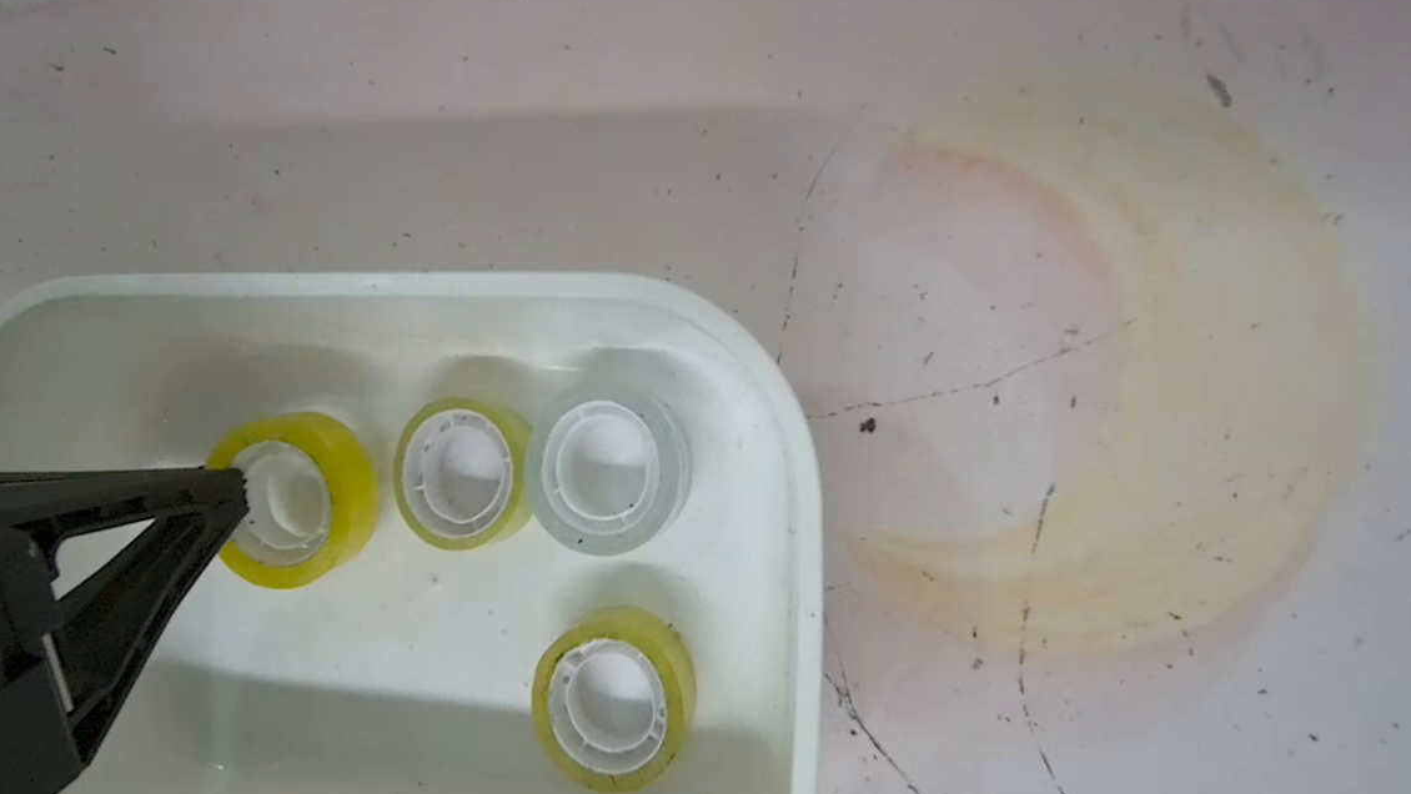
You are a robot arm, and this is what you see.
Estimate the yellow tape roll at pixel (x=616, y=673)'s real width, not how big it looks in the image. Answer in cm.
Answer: 4.5 cm
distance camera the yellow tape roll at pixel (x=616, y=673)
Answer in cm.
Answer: 25.7 cm
